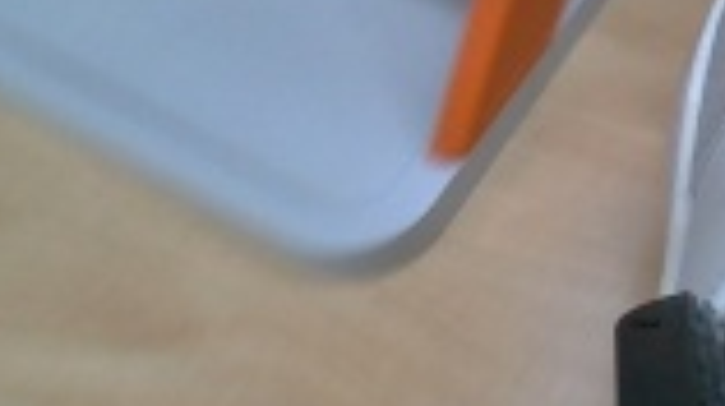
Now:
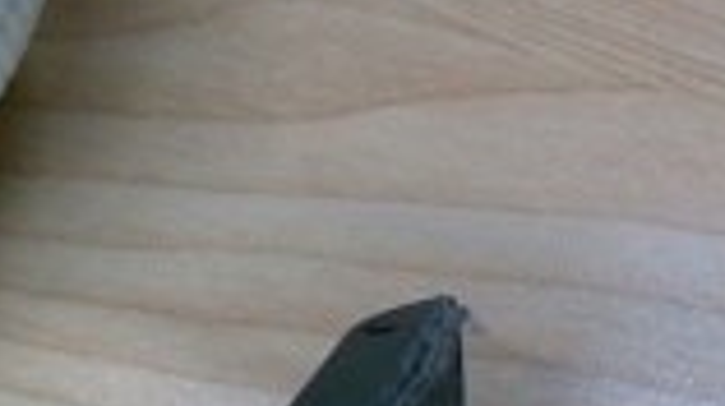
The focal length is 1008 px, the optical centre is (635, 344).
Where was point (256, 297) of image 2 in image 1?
out of view
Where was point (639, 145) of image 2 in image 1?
out of view
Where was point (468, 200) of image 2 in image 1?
out of view
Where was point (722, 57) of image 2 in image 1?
out of view
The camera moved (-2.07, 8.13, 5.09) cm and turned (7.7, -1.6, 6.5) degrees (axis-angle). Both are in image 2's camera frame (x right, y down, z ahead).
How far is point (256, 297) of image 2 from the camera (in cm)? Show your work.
In image 1: out of view, so can't triangulate
Depth by eye ≈ 11.9 cm
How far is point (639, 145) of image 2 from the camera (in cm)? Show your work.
In image 1: out of view, so can't triangulate
Depth by eye ≈ 13.1 cm
